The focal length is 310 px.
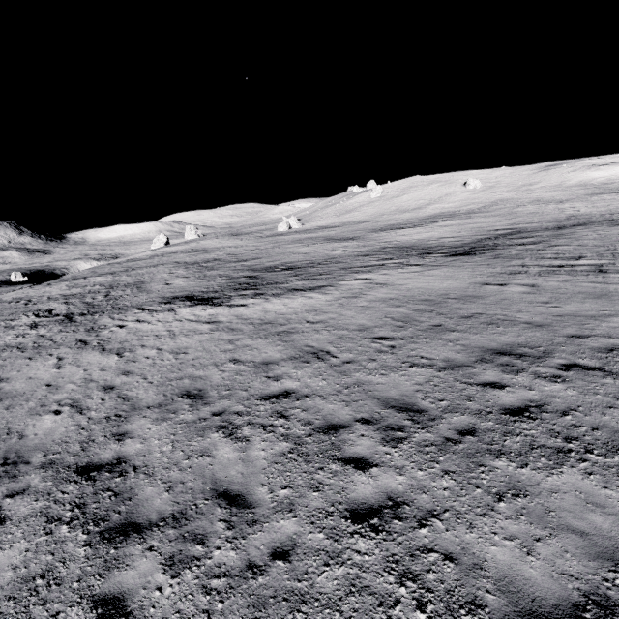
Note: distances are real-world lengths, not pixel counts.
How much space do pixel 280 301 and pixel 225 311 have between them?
123 inches

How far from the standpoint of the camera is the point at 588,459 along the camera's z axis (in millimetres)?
5277

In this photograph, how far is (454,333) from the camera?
1072 cm

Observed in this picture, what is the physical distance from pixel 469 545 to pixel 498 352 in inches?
244

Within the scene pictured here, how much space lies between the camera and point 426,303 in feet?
46.3

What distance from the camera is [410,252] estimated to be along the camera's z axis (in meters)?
27.6

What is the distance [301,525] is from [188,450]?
3.25m

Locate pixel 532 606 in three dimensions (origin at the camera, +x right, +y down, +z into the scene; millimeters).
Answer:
(2559, 3414, 3553)

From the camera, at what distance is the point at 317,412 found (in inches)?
296

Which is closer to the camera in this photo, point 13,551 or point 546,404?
point 13,551

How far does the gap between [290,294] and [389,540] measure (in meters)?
15.3

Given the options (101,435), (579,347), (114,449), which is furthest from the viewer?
(579,347)

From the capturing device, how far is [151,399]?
9109 millimetres

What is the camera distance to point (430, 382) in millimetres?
8078

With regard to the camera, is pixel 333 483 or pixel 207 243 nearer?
pixel 333 483

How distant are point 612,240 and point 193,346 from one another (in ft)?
91.8

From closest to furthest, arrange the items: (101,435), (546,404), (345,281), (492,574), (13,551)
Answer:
(492,574) < (13,551) < (546,404) < (101,435) < (345,281)

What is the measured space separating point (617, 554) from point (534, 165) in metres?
96.9

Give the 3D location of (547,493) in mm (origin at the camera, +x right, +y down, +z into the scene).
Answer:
(3701, 2860, 4805)

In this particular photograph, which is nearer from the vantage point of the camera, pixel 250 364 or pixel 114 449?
pixel 114 449

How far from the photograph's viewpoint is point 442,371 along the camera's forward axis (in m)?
8.48

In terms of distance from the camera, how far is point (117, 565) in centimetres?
462

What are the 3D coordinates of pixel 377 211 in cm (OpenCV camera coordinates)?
(1599, -2302, 7256)
